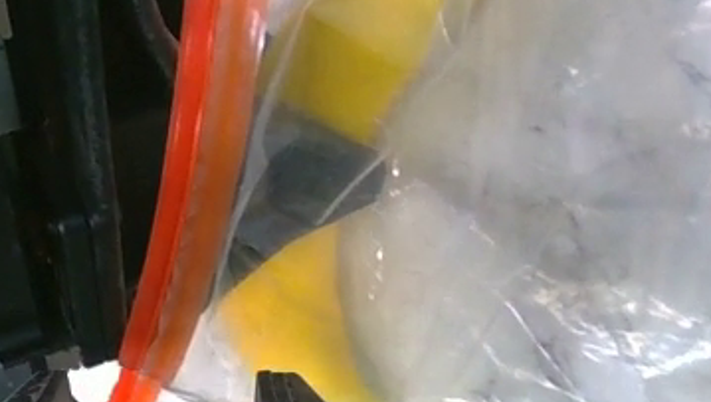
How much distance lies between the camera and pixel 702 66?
0.609 ft

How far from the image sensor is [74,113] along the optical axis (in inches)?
5.10

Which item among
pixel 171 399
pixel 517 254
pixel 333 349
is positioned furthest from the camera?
pixel 171 399

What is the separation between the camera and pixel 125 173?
150 millimetres

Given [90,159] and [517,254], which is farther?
[517,254]

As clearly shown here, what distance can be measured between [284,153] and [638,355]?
9.0cm

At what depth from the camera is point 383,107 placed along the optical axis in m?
0.227

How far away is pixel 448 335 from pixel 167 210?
113 mm

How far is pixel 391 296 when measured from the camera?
9.50 inches

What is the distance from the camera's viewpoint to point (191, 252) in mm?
143

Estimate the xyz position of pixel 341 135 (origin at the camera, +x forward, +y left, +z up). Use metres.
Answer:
(0.203, 0.004, 0.015)

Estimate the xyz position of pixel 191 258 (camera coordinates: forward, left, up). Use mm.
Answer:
(143, 28, -10)

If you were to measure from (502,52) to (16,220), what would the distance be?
12.2 cm

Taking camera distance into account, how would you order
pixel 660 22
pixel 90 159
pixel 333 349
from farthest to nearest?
1. pixel 333 349
2. pixel 660 22
3. pixel 90 159

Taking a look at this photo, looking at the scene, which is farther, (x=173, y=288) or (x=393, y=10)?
(x=393, y=10)

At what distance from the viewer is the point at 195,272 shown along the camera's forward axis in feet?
0.476

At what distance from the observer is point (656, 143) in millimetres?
193

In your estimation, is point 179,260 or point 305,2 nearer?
point 179,260

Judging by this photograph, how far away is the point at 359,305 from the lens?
248 millimetres

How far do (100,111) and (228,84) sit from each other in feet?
0.065

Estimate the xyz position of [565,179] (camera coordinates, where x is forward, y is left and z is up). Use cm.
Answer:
(20.6, -4.6, 0.4)

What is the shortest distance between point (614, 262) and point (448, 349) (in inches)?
2.01

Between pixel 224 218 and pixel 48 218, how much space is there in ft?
0.108
